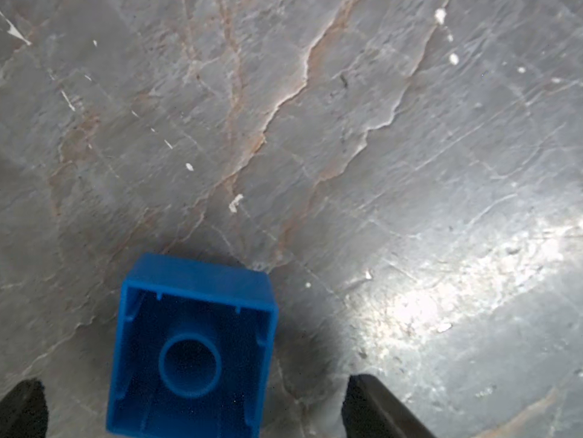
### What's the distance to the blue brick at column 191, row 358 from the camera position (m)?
around 0.091 m

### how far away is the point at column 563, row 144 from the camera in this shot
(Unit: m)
around 0.111 m

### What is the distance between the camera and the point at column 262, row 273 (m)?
around 0.101 m

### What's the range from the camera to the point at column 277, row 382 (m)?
around 0.112 m

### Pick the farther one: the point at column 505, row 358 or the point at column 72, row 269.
the point at column 505, row 358

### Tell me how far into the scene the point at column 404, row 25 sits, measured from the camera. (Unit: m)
around 0.100 m

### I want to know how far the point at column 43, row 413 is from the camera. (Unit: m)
around 0.089 m

